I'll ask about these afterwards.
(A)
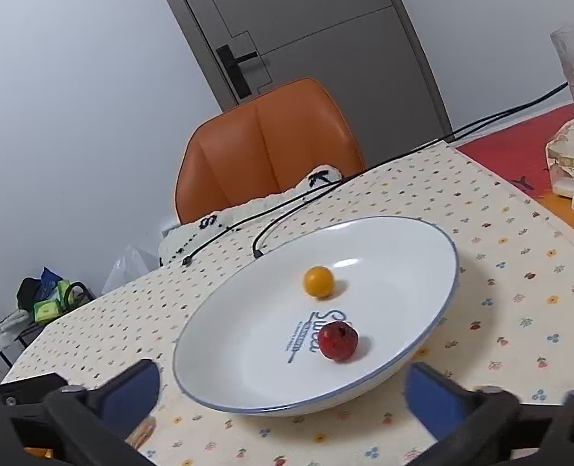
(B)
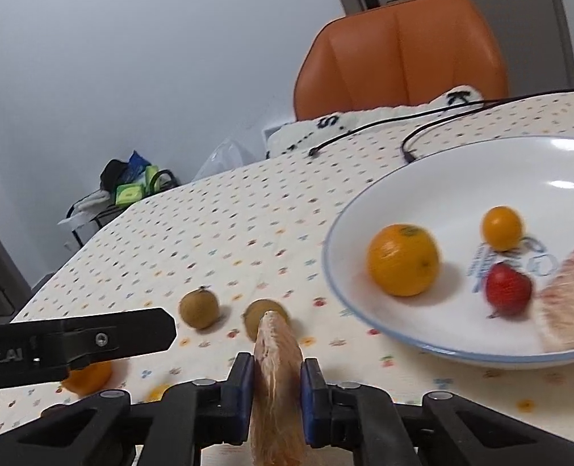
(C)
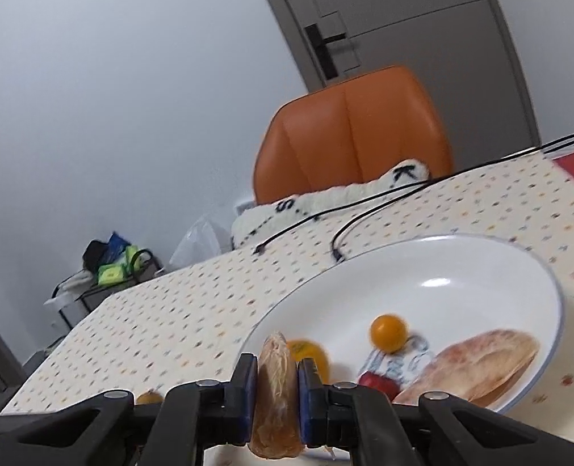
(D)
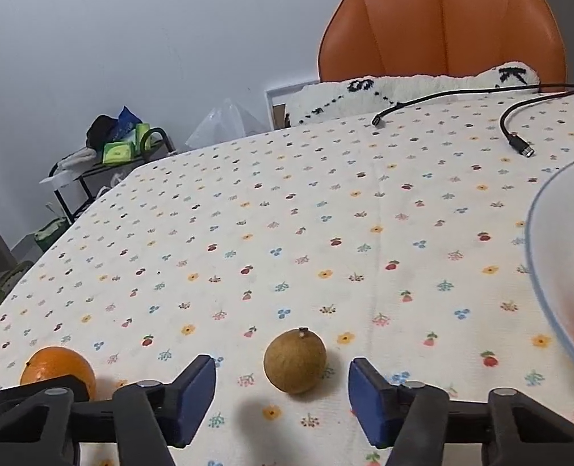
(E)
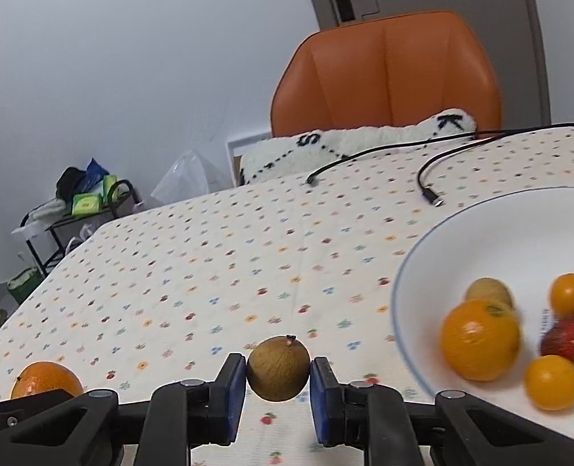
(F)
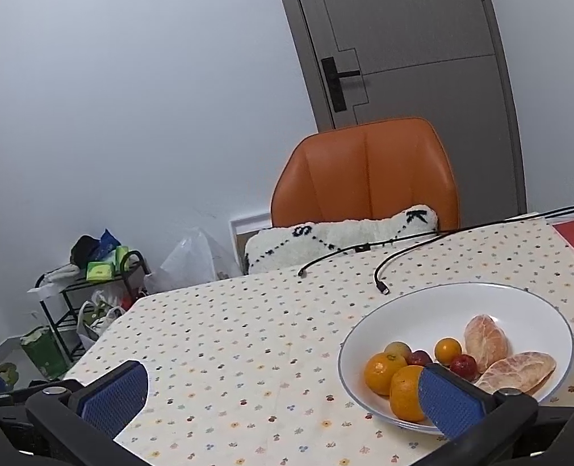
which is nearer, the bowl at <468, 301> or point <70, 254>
the bowl at <468, 301>
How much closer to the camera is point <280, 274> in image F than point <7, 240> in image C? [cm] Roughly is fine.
151 cm
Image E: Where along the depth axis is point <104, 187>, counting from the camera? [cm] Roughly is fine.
174 cm
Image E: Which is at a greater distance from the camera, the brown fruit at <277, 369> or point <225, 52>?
point <225, 52>
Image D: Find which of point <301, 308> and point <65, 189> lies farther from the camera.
point <65, 189>
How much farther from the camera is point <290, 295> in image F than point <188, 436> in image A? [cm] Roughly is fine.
33 cm
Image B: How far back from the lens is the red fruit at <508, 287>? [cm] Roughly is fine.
17 cm
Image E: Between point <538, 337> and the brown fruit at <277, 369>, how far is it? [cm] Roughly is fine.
14 cm
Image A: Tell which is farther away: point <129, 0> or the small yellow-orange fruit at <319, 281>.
point <129, 0>
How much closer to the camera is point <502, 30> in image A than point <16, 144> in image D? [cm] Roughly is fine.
104 cm
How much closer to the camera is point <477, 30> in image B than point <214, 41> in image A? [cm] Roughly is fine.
93 cm
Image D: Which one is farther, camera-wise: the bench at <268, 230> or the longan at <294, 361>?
the bench
